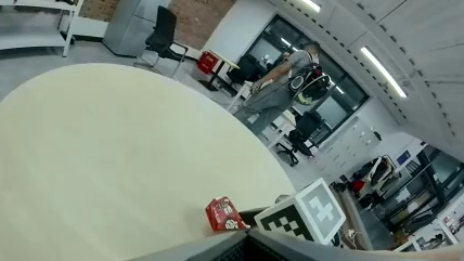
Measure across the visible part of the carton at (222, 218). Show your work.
Real span ~ 6.1 cm
Opposite edges: (211, 227), (236, 210)
Span in the image = sqrt((236 - 211)**2 + (227 - 210)**2) = 30 px
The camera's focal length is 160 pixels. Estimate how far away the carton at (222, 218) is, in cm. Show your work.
Depth = focal length * real span / span in the image = 160 * 6.1 / 30 = 32.5 cm
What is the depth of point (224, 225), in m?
0.303
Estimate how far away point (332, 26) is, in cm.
286.0
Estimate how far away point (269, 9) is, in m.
3.595
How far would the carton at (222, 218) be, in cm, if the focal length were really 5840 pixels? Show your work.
Depth = focal length * real span / span in the image = 5840 * 6.1 / 30 = 1187.5 cm
